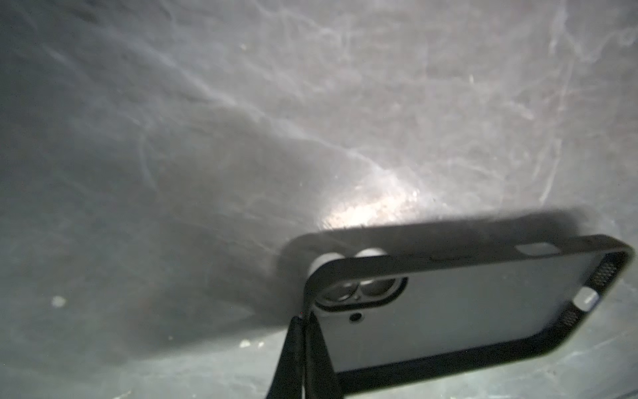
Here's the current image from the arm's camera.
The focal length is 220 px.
The distance from the camera to the case at 466,303 is twelve centimetres.
Along the camera's viewing axis, the spot at 456,68 is eight centimetres out.
The z-distance from the camera to the spot at 192,308 is nine centimetres.
The depth of the spot at 562,50 is eight centimetres.
